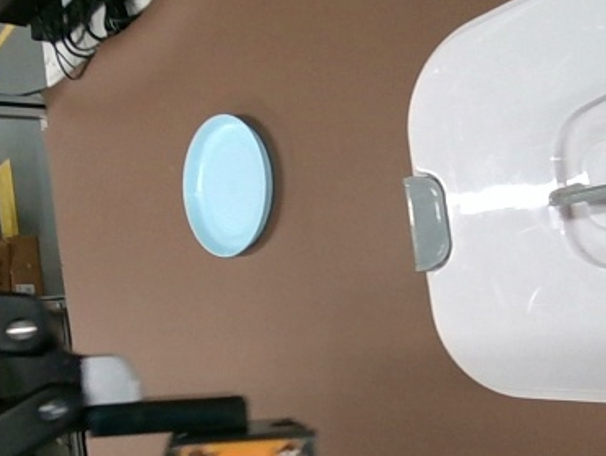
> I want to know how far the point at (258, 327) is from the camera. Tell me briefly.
Maybe 82.4 cm.
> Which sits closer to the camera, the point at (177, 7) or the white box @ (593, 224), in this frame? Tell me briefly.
Going with the white box @ (593, 224).
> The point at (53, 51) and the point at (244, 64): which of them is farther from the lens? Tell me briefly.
Looks like the point at (53, 51).
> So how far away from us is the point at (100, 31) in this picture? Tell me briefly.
Its depth is about 110.6 cm.
